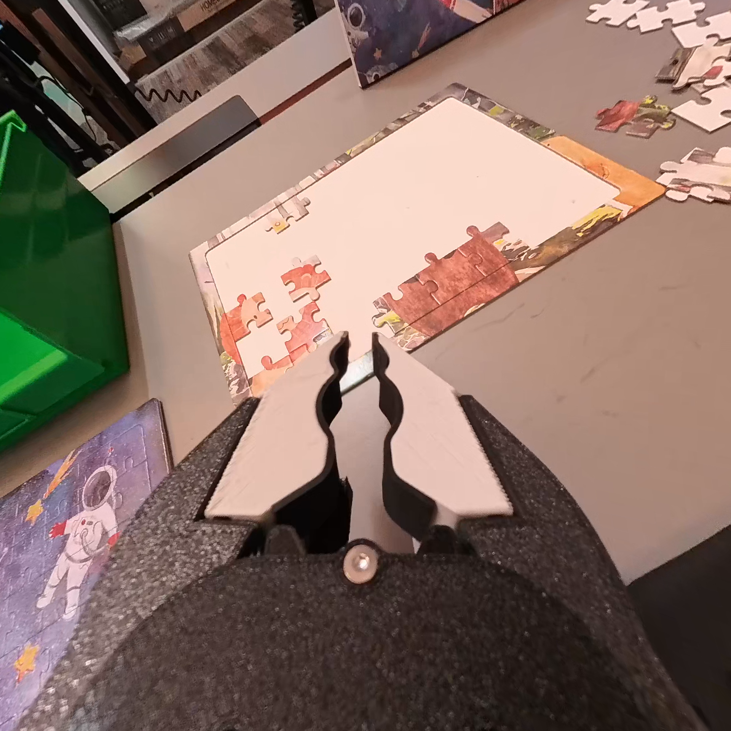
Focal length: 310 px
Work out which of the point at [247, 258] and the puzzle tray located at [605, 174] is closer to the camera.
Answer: puzzle tray located at [605, 174]
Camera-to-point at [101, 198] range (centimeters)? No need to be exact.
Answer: 40
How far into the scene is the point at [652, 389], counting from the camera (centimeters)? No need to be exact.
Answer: 15
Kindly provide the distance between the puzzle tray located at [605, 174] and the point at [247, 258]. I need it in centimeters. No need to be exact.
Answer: 27
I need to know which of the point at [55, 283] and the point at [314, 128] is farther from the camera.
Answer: point at [314, 128]
